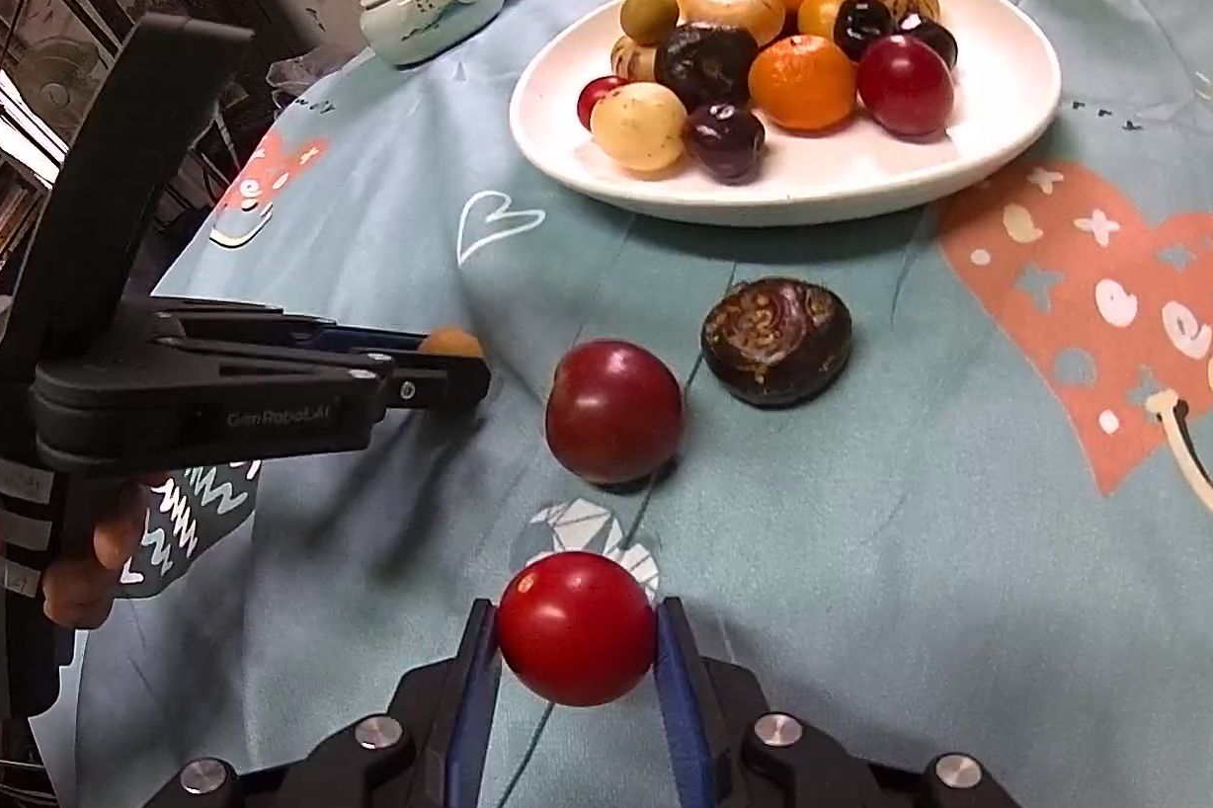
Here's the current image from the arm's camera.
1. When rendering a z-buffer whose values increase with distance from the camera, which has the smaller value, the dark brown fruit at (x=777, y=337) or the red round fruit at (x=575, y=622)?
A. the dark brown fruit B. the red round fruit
B
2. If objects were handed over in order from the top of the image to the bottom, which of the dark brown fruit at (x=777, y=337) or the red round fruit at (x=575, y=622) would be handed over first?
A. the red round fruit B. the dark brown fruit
B
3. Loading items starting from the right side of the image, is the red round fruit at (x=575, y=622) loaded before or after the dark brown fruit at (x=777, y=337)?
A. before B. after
B
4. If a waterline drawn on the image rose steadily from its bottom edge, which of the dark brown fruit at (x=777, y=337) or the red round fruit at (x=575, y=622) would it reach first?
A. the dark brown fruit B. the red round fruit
B
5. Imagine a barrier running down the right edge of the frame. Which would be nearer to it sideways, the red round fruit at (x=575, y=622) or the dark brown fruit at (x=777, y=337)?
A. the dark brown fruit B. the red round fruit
A
